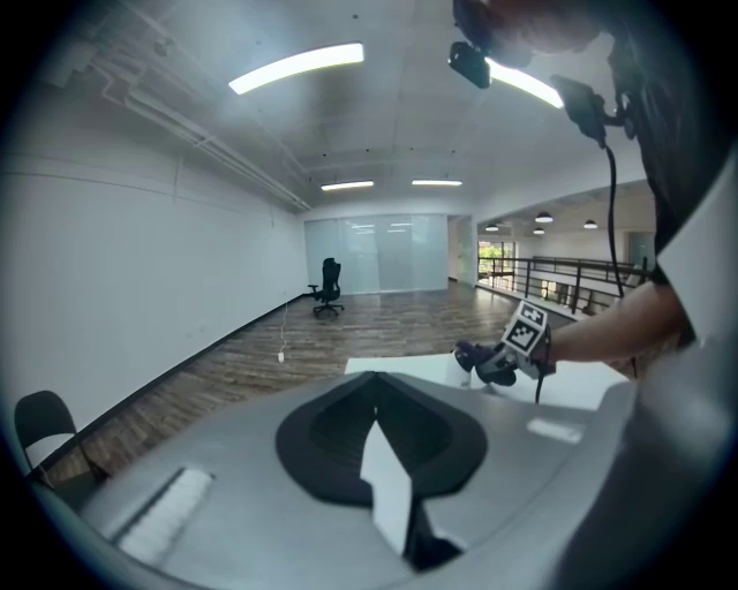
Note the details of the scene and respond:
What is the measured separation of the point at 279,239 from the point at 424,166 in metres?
3.860

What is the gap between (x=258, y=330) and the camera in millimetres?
2551

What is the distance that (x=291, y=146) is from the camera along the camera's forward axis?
2.702 meters

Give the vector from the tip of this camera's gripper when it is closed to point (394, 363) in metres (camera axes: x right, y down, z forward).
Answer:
(0.077, 0.196, 0.441)

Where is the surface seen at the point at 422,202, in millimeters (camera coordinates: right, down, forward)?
(1429, -2335, 4295)

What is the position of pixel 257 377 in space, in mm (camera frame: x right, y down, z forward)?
(-1106, 880, 1444)

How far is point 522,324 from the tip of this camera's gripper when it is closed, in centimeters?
32.0

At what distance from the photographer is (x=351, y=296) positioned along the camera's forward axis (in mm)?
4489

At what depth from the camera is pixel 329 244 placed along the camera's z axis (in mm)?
4571

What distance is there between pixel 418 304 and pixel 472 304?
110.2 centimetres

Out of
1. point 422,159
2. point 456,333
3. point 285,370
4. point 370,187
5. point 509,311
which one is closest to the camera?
point 285,370

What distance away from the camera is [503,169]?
2907mm

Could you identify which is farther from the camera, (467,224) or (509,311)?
(467,224)

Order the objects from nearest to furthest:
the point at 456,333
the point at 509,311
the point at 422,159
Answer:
the point at 456,333 < the point at 509,311 < the point at 422,159

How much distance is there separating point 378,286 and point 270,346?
3.203 metres

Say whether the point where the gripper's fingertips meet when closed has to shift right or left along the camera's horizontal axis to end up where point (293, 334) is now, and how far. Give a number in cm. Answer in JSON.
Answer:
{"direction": "left", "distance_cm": 112.4}

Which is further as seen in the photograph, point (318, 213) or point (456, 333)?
point (318, 213)

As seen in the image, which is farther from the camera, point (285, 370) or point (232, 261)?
point (232, 261)

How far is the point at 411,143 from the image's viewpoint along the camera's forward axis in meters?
2.946

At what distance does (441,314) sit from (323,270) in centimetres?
218.8

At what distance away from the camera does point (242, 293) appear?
8.358ft

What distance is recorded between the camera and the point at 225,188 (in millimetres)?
1979

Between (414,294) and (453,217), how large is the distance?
101.26 inches

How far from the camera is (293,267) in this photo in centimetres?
415.3

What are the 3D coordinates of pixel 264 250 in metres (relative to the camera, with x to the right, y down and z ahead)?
(-2.071, -0.758, 3.105)

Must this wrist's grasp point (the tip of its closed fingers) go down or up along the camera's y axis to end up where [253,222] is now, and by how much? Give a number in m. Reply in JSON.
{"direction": "up", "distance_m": 1.264}

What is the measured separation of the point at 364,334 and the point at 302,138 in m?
3.654
